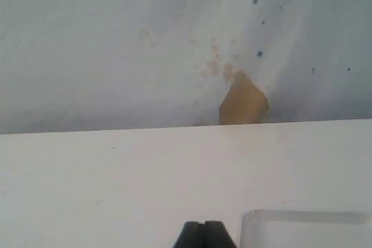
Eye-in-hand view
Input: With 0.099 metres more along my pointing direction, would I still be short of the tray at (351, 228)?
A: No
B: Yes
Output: B
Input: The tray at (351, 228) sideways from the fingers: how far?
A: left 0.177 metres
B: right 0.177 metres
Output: B
